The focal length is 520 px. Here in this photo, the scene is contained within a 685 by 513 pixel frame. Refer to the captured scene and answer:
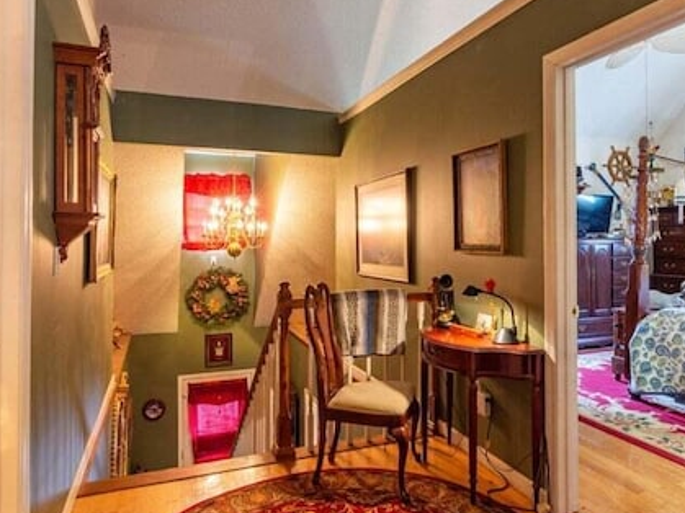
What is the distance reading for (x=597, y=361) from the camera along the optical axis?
5.45 meters

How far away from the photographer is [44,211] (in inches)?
79.6

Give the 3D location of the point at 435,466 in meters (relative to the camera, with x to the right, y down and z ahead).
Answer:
(0.53, 1.17, 2.96)

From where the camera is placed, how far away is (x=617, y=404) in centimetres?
400

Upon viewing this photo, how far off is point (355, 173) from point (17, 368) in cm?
346

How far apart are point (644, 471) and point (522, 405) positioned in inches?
35.2

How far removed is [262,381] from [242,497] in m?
2.41

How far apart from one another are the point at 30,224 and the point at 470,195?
2.17 meters

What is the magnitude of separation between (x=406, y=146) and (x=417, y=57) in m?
0.72

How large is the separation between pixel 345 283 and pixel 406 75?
7.16 ft

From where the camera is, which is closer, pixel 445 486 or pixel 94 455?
pixel 445 486

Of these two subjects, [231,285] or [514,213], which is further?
[231,285]

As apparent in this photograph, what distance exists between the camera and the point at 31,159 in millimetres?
1765

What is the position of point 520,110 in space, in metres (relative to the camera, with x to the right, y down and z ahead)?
(0.91, -0.75, 2.59)

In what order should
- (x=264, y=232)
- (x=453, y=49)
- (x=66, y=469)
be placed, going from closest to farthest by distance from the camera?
(x=66, y=469) < (x=453, y=49) < (x=264, y=232)

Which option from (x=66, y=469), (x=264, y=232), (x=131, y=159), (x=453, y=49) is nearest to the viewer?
(x=66, y=469)

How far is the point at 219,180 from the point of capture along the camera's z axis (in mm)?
6967

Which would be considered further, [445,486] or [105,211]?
[105,211]

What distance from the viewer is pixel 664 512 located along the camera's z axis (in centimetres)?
239

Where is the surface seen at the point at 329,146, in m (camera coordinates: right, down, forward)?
(-0.12, -1.08, 5.10)

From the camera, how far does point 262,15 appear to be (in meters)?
3.91

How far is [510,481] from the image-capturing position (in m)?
2.67

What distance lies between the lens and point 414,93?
3676mm
